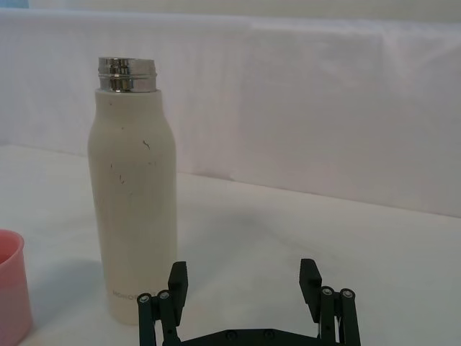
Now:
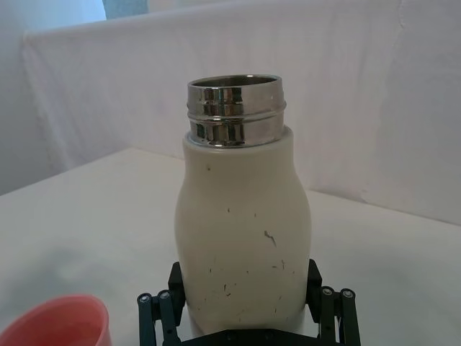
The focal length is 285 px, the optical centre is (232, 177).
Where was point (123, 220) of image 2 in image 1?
[10, 206]
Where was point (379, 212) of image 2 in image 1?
[243, 186]
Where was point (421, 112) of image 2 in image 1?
[263, 110]
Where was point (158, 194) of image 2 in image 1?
[48, 183]
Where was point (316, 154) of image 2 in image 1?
[195, 144]
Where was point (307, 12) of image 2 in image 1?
[183, 32]
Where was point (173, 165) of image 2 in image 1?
[62, 160]
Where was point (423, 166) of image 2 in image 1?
[268, 149]
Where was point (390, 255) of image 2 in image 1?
[248, 210]
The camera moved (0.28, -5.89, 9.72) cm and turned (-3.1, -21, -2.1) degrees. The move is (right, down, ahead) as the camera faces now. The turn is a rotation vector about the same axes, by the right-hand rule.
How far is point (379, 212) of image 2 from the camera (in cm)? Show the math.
Match in image 1: (243, 186)
Lens distortion: small
With the camera's turn undone = (243, 186) rotated by (3.1, 21, 2.1) degrees = (354, 173)
Parallax in y = 173 - 212 = -39 px
Pixels from centre = 173 - 177 = -4 px
Depth = (focal length · move down - pixels from centre · move ahead) / parallax = (285 · (-5.89) - (-4) · 9.72) / (-39) = (-1678.65 - (-38.88)) / (-39) = -1639.77 / (-39) = 42.0 cm
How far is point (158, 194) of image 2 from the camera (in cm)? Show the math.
Match in image 1: (48, 183)
Lens distortion: small
With the camera's turn undone = (48, 183) rotated by (3.1, 21, 2.1) degrees = (172, 164)
Parallax in y = 164 - 194 = -30 px
Pixels from centre = 164 - 177 = -13 px
Depth = (focal length · move down - pixels from centre · move ahead) / parallax = (285 · (-5.89) - (-13) · 9.72) / (-30) = (-1678.65 - (-126.36)) / (-30) = -1552.29 / (-30) = 51.7 cm
